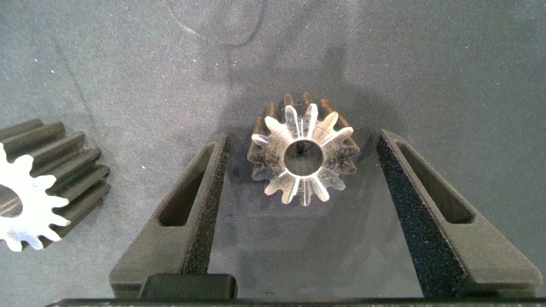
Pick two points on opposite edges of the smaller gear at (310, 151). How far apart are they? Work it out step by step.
Actual span ≈ 3.9 cm
Edges: (251, 137), (352, 161)
Apparent span = √((352 − 251)² + (161 − 137)²) = 104 px
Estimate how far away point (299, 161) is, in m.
0.114
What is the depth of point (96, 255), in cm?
15.6
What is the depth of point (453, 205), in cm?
8.4
